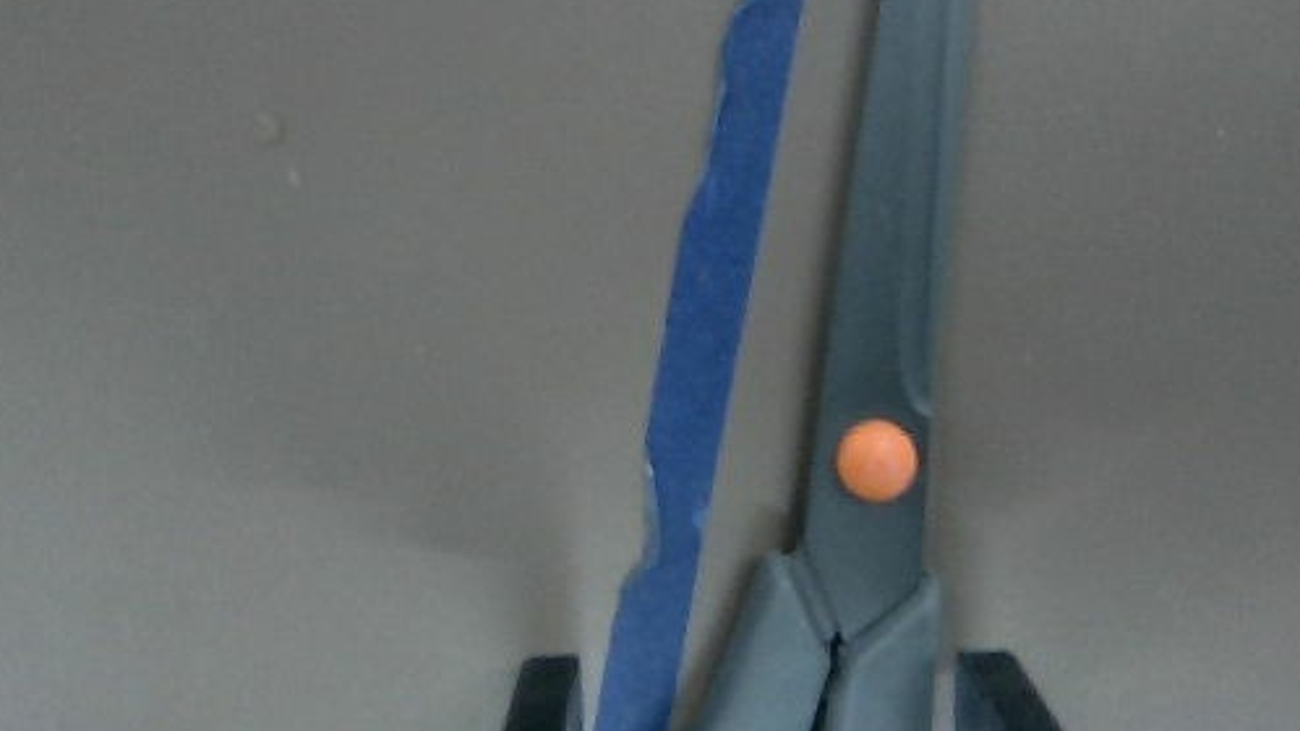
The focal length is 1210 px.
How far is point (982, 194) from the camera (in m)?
0.154
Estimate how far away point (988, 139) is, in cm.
15.3
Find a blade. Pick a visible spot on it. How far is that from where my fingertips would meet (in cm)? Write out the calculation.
Where the fingertips would meet: at (766, 718), depth ≈ 16.0 cm
Blade: at (883, 322), depth ≈ 15.2 cm
Ahead = object depth - fingertip depth = 15.2 - 16.0 = -0.8 cm
Right of the fingertips ≈ 1.4 cm
Down from the fingertips ≈ -5.3 cm
Distance = √(ahead² + right² + down²) = √((-0.8)² + 1.4² + (-5.3)²) = 5.5 cm
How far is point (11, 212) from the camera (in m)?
0.148
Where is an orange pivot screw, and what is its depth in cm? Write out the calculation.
Location: (875, 460)
Edges: (877, 419), (877, 502)
Size in the image = 502 - 419 = 83 px
Actual size ≈ 1.1 cm
Distance from the camera = focal length · actual size / size in the image = 1210 · 1.1 / 83 = 16.0 cm
